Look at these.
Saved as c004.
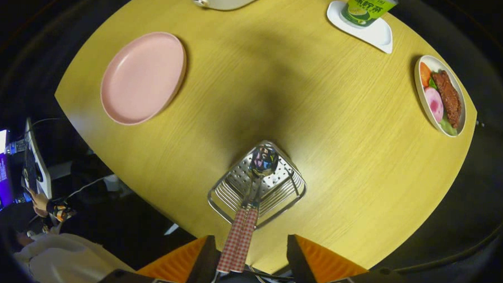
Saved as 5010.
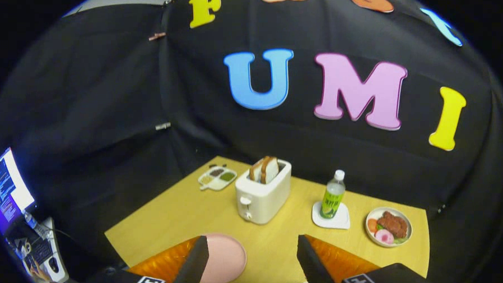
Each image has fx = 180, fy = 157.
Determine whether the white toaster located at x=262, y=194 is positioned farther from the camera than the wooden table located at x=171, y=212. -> No.
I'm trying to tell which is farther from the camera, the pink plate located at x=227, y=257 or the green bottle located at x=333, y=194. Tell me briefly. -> The farther one is the green bottle.
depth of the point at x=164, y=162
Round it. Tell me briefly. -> Somewhere near 1.09m.
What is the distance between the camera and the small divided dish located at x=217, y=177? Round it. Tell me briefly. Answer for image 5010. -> It's about 0.86m away.
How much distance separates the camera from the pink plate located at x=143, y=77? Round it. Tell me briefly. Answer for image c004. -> 0.28m.
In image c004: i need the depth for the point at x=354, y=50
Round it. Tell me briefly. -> I'd estimate 0.24m.
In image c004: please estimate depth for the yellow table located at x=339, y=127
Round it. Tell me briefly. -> Estimated at 0.26m.
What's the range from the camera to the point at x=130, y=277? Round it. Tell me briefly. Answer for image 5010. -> It's roughly 0.05m from the lens.
